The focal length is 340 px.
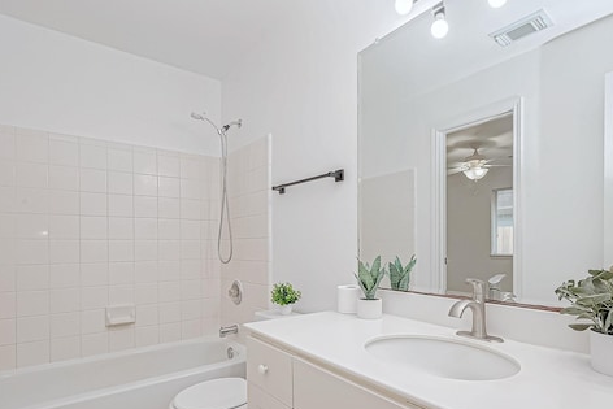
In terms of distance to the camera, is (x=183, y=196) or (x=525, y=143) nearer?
(x=525, y=143)

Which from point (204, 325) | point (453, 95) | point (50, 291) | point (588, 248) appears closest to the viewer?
point (588, 248)

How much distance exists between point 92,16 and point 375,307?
7.44 feet

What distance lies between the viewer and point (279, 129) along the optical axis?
2.15 metres

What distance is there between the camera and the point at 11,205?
6.57 ft

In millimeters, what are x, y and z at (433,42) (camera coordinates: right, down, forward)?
(492, -628, 1388)

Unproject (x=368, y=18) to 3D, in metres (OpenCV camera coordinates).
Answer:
(0.28, -0.84, 1.63)

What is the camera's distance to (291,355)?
3.43ft

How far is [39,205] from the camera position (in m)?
2.08

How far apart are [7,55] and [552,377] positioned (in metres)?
2.95

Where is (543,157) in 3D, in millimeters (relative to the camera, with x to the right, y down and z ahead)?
(702, -135, 1037)

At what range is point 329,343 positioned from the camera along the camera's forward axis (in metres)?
1.04

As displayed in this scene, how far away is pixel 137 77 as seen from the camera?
2.50 metres

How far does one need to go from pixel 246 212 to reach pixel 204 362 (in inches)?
45.2

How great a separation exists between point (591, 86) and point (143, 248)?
250cm

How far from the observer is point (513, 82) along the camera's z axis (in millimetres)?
1135

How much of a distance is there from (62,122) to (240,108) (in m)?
1.15

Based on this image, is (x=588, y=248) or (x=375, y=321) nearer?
(x=588, y=248)

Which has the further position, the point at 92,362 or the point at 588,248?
the point at 92,362

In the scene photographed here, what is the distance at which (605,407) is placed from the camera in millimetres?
612

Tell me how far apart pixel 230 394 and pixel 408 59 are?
1.73 metres

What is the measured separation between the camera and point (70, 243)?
215cm

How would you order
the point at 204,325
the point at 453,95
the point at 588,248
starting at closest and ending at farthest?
the point at 588,248 → the point at 453,95 → the point at 204,325
